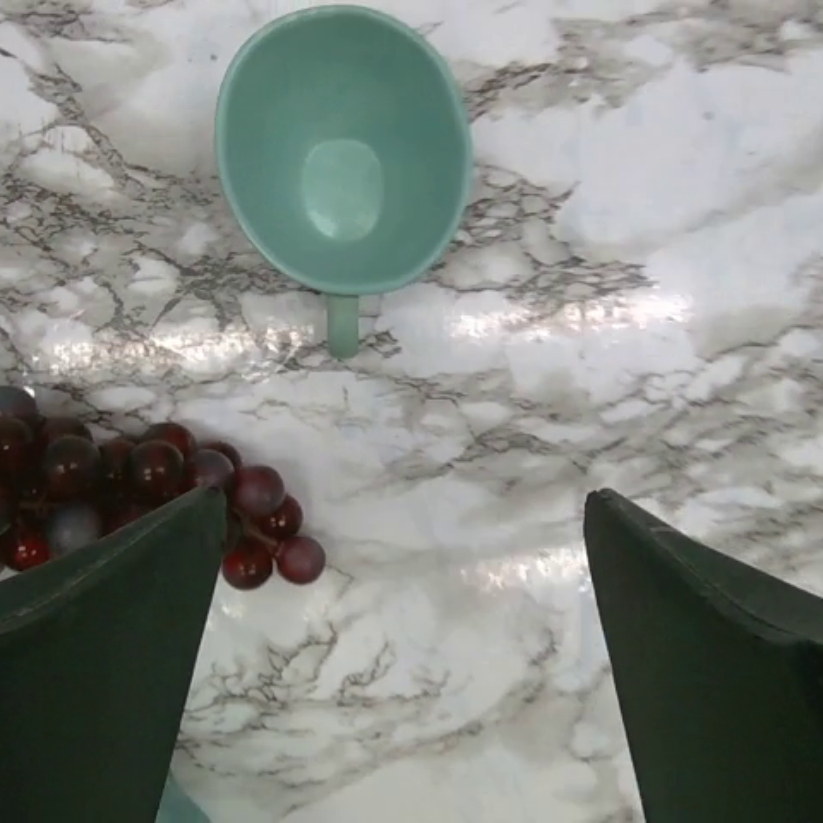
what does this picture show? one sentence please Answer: a teal mug and a bunch of dark red grapes sit on a marbled surface, with two dark gripper fingers reaching in from the sides.
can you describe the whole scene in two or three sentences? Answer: the camera looks down at a white surface with gray-brown marble veining, with an empty teal mug near the top, its handle pointing down toward the bottom of the picture. a bunch of shiny dark red grapes lies on the left, partly hidden by one of the two dark gripper fingers. a bit of something teal also peeks out at the bottom left, and light glares off the surface in a few spots.
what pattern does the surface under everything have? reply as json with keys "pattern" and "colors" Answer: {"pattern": "marble veining", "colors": ["white", "gray", "brown"]}
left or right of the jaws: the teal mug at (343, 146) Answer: left
